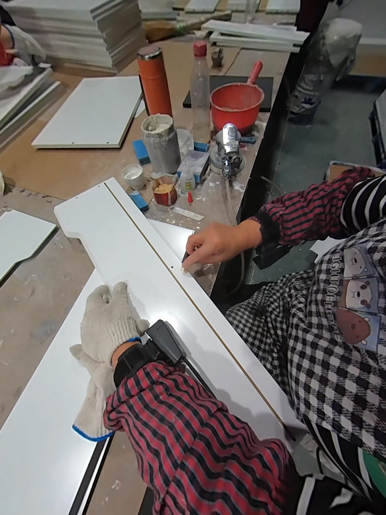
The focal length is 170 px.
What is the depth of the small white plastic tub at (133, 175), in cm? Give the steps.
Opposite edges: (134, 163), (134, 190)
True size ≈ 7.7 cm
Size in the image = 190 - 163 = 27 px
Distance = focal length × true size / size in the image = 170 × 7.7 / 27 = 48.5 cm
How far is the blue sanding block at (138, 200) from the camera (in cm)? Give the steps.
Opposite edges: (132, 191), (146, 211)
True size ≈ 6.7 cm
Size in the image = √((146 - 132)² + (211 - 191)²) = 24 px
Distance = focal length × true size / size in the image = 170 × 6.7 / 24 = 47.5 cm
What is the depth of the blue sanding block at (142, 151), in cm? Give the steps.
Opposite edges: (137, 140), (145, 164)
True size ≈ 8.7 cm
Size in the image = √((145 - 137)² + (164 - 140)²) = 25 px
Distance = focal length × true size / size in the image = 170 × 8.7 / 25 = 59.2 cm
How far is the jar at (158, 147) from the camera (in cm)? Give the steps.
Opposite edges: (156, 113), (166, 173)
True size ≈ 17.5 cm
Size in the image = √((166 - 156)² + (173 - 113)²) = 61 px
Distance = focal length × true size / size in the image = 170 × 17.5 / 61 = 48.8 cm
